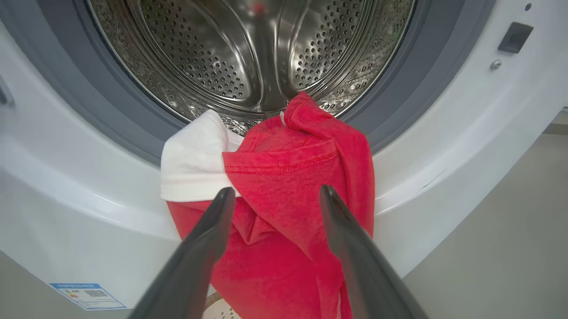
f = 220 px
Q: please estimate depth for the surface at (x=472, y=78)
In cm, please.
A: 17.7cm
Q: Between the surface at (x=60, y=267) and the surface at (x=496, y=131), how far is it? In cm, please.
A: 52.7cm
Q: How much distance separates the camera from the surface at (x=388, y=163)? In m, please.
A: 0.232m
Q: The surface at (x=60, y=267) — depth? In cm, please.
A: 26.7cm
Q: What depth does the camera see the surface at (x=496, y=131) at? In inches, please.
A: 7.5in
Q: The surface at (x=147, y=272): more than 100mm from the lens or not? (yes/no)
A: yes
